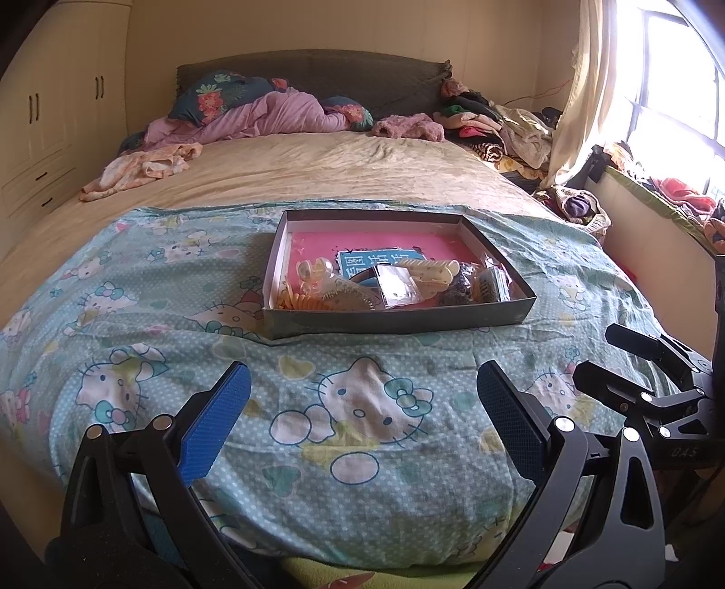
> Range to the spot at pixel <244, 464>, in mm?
The spot at pixel <244, 464> sits about 165 mm away.
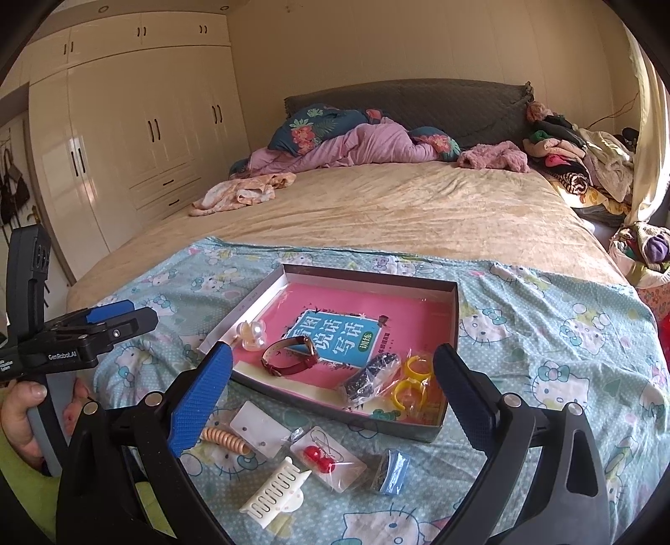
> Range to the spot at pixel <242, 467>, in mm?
The spot at pixel <242, 467> sits about 202 mm away.
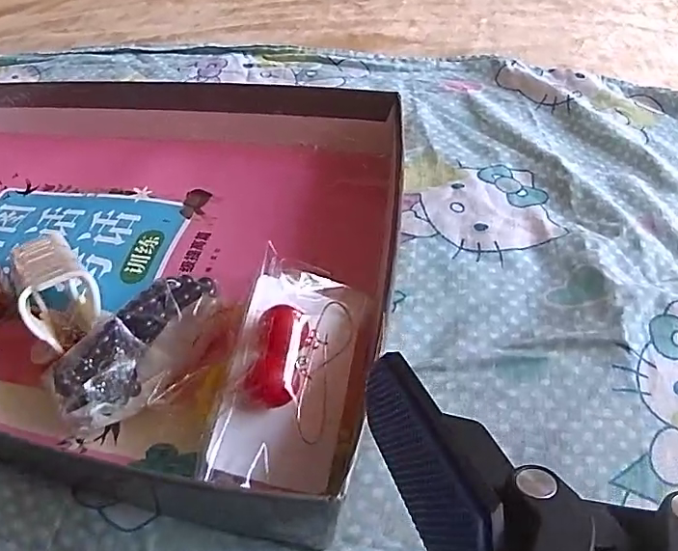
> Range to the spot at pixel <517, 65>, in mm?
The spot at pixel <517, 65> sits about 398 mm away.
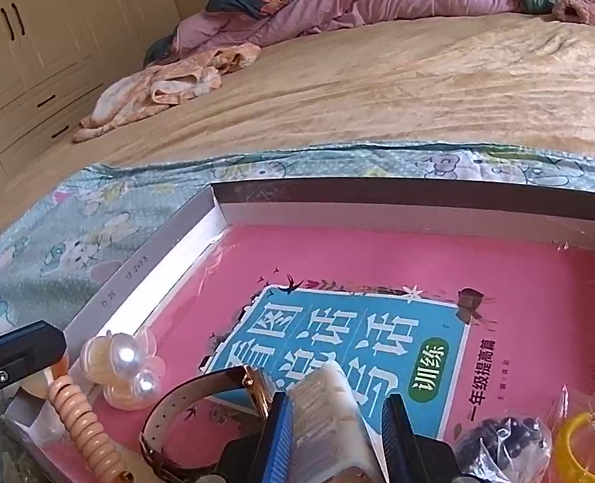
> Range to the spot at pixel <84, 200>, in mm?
The spot at pixel <84, 200> sits about 508 mm away.
